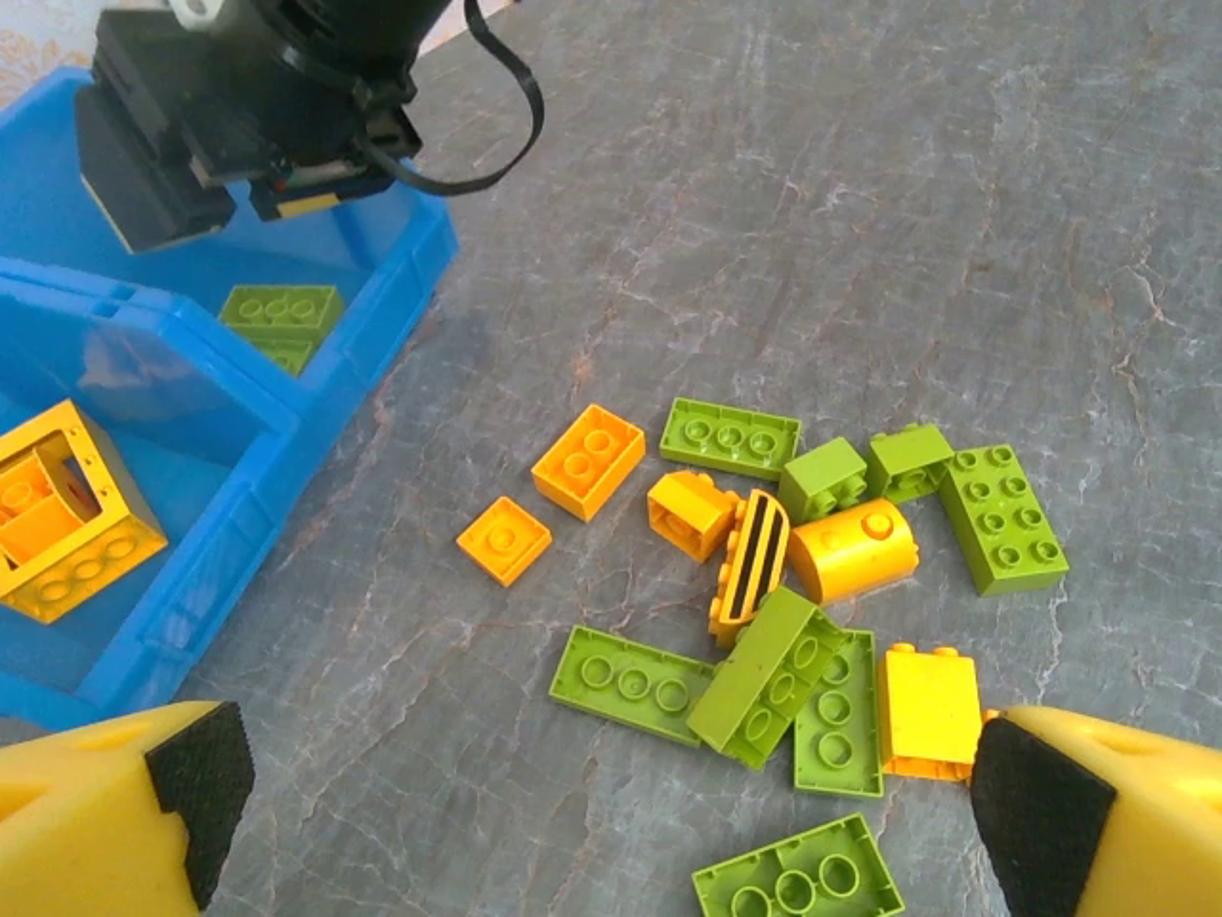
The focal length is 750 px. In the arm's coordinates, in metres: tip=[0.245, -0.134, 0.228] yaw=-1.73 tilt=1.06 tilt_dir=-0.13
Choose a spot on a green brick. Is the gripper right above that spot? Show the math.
Green brick: pixel (766, 682)
Where the gripper would land: (656, 894)
Gap right in the picture ≈ 0.043 m
Gap up in the picture ≈ 0.064 m
Picture right, in the arm's axes = (cos(yaw), sin(yaw)) = (cos(-1.73), sin(-1.73)) = (-0.159, -0.987)
Picture up, in the arm's axes = (-sin(yaw), cos(yaw)) = (0.987, -0.159)
Move = gap right · picture right + gap up · picture up = 0.043 · (-0.159, -0.987) + 0.064 · (0.987, -0.159) = (0.056, -0.053) m
Target = tip + move = (0.245, -0.134) + (0.056, -0.053) = (0.301, -0.187) m
Distance to move = √(0.056² + (-0.053)²) = 0.077 m
Lined up (within 0.02 m)? 0.077 ≥ 0.02, so no
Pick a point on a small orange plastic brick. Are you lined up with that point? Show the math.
Small orange plastic brick: pixel (506, 539)
Where the gripper would land: (656, 894)
Gap right in the picture ≈ -0.064 m
Gap up in the picture ≈ 0.145 m
Picture right, in the arm's axes = (cos(yaw), sin(yaw)) = (cos(-1.73), sin(-1.73)) = (-0.159, -0.987)
Picture up, in the arm's axes = (-sin(yaw), cos(yaw)) = (0.987, -0.159)
Move = gap right · picture right + gap up · picture up = -0.064 · (-0.159, -0.987) + 0.145 · (0.987, -0.159) = (0.153, 0.040) m
Target = tip + move = (0.245, -0.134) + (0.153, 0.040) = (0.398, -0.094) m
Distance to move = √(0.153² + 0.040²) = 0.158 m
Lined up (within 0.02 m)? 0.158 ≥ 0.02, so no
